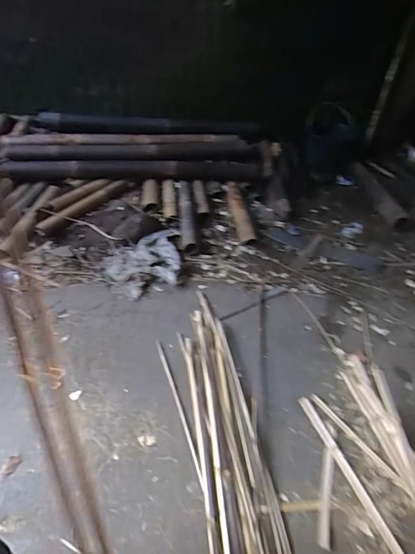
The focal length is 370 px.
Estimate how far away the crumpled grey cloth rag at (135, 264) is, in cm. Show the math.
Opposite edges: (104, 279), (179, 252)
Real span ≈ 32.5 cm
Span in the image = sqrt((179 - 104)^2 + (279 - 252)^2) = 80 px
Distance from the camera = focal length * real span / span in the image = 370 * 32.5 / 80 = 150.3 cm
